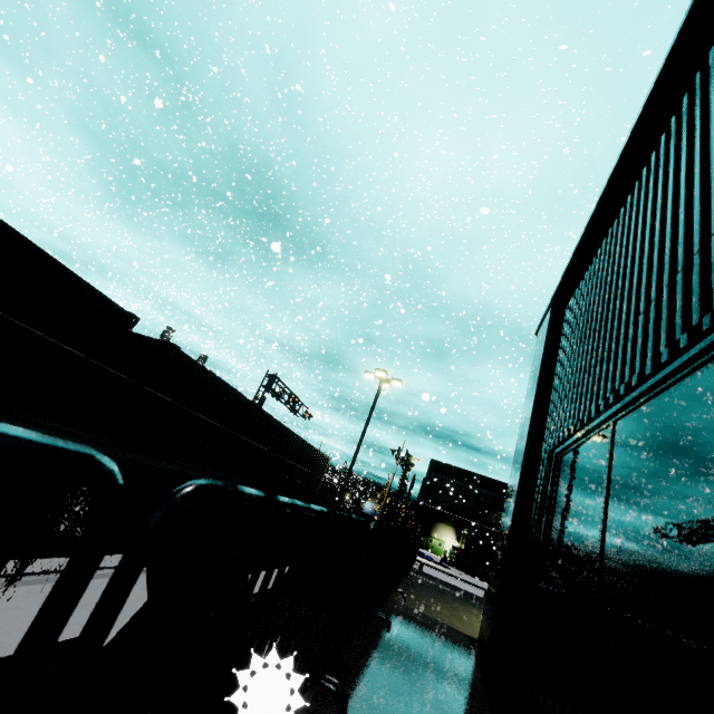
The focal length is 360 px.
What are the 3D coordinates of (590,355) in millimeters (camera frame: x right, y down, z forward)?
(2483, -18, 3793)

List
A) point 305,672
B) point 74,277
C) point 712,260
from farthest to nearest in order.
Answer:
point 74,277
point 712,260
point 305,672

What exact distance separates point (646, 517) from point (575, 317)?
133 inches

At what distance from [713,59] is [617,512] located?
341cm

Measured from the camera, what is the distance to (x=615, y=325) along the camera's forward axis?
3275mm

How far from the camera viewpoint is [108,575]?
251 inches

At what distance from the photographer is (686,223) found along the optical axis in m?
2.39

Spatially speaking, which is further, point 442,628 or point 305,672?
point 442,628

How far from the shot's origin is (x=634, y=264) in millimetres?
3184

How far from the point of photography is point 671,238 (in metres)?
2.58

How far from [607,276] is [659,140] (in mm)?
1284

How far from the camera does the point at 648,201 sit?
3.23 meters

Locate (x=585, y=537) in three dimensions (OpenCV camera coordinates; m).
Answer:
(1.97, 1.55, 3.08)

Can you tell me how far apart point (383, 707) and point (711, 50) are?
204 inches

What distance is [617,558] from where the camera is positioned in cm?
245

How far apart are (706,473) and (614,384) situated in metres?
1.26

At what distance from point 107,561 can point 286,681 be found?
7845 mm

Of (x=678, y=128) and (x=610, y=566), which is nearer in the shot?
(x=610, y=566)

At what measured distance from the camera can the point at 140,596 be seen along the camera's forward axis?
607cm

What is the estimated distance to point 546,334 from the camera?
18.7ft

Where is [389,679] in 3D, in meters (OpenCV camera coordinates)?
(0.24, 2.38, 2.63)

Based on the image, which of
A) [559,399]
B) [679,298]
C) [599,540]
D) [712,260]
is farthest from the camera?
[559,399]

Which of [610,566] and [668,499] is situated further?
[610,566]
